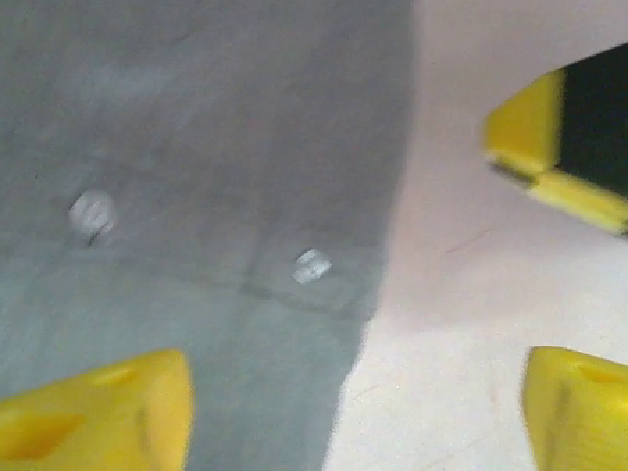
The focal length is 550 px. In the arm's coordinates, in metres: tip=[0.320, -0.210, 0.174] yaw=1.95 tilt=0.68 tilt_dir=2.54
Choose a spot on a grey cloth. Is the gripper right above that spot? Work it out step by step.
Grey cloth: pixel (138, 24)
Where the gripper would land: (149, 236)
Gap right in the picture ≈ -0.001 m
Gap up in the picture ≈ 0.081 m
Picture right, in the arm's axes = (cos(yaw), sin(yaw)) = (cos(1.95), sin(1.95)) = (-0.370, 0.929)
Picture up, in the arm's axes = (-sin(yaw), cos(yaw)) = (-0.929, -0.370)
Move = gap right × picture right + gap up × picture up = -0.001 × (-0.370, 0.929) + 0.081 × (-0.929, -0.370) = (-0.075, -0.031) m
Target = tip + move = (0.320, -0.210) + (-0.075, -0.031) = (0.245, -0.241) m
Length of the move = √((-0.075)² + (-0.031)²) = 0.081 m
Lined up (within 0.02 m)? 0.081 ≥ 0.02, so no
